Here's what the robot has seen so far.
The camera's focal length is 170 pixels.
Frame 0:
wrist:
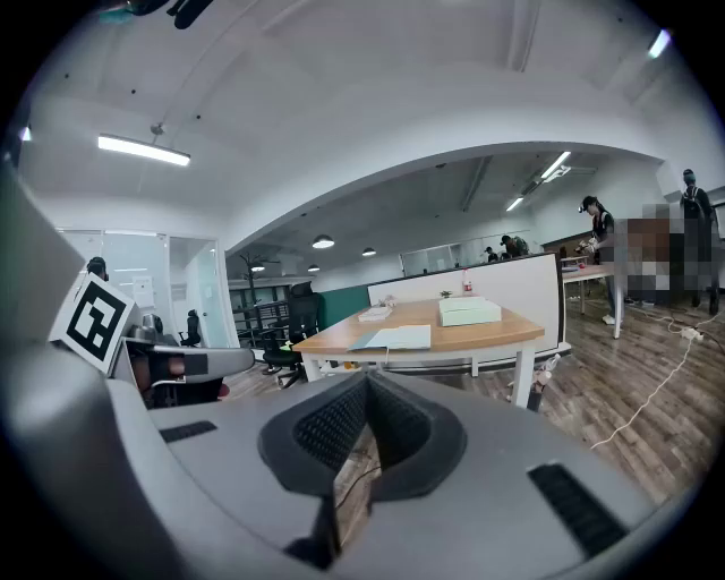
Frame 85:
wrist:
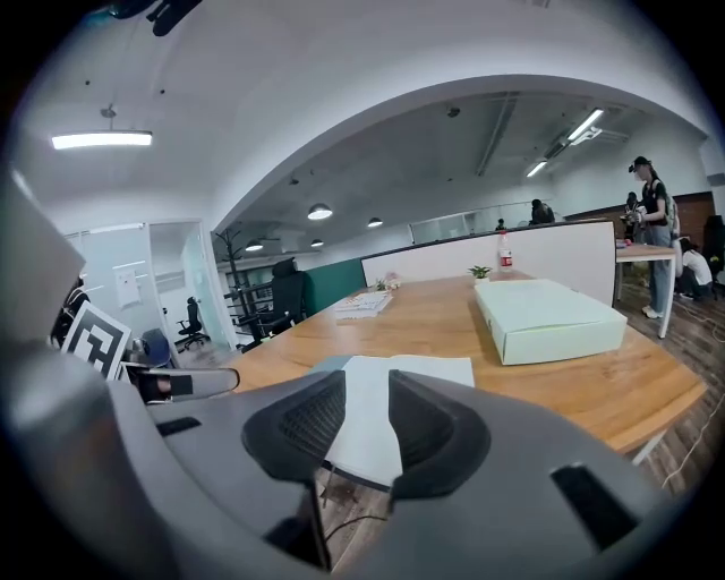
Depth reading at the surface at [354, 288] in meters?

1.28 m

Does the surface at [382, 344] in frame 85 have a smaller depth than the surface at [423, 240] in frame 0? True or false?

true

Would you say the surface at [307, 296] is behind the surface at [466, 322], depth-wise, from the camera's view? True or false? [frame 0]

true

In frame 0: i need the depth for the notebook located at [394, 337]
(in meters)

0.62 m

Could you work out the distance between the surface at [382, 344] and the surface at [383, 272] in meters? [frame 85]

0.77 m

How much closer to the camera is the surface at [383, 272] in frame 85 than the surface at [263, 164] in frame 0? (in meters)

1.08 m

